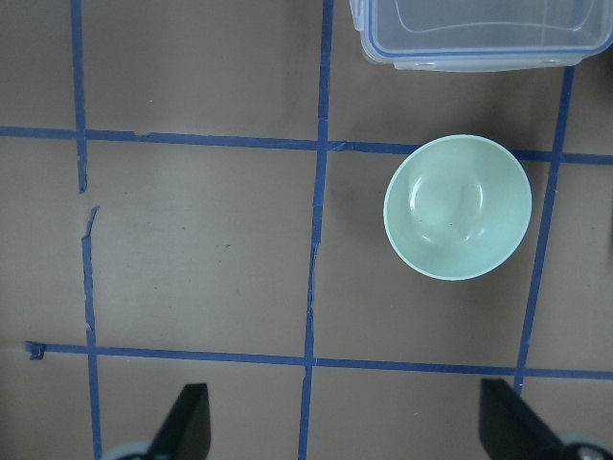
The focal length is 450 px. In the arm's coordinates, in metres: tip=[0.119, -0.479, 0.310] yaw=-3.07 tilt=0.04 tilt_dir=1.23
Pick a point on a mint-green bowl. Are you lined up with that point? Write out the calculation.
Mint-green bowl: at (458, 196)
Spot straight below the gripper: (324, 241)
Error right in the picture ≈ 0.138 m
Error up in the picture ≈ 0.045 m
Picture right, in the arm's axes = (cos(yaw), sin(yaw)) = (cos(-3.07), sin(-3.07)) = (-0.997, -0.072)
Picture up, in the arm's axes = (-sin(yaw), cos(yaw)) = (0.072, -0.997)
Move = error right × picture right + error up × picture up = 0.138 × (-0.997, -0.072) + 0.045 × (0.072, -0.997) = (-0.134, -0.055) m
Target = tip + move = (0.119, -0.479) + (-0.134, -0.055) = (-0.015, -0.534) m
Distance to move = √((-0.134)² + (-0.055)²) = 0.145 m
Lined up (within 0.02 m)? 0.145 ≥ 0.02, so no
